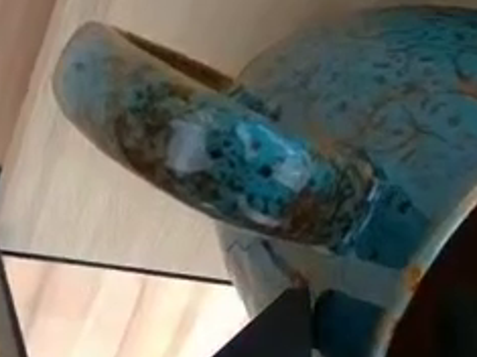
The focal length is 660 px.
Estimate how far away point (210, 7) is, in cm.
18.1
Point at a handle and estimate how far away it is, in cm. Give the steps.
Pixel: (145, 100)
Opposite edges: (62, 57), (407, 258)
Size in the image = √((407 − 62)² + (258 − 57)²) = 399 px
Actual size ≈ 5.7 cm
Distance = focal length × actual size / size in the image = 660 × 5.7 / 399 = 9.4 cm
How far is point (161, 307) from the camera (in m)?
0.274
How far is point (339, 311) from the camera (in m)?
0.102
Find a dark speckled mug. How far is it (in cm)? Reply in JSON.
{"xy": [441, 153], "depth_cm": 10.0}
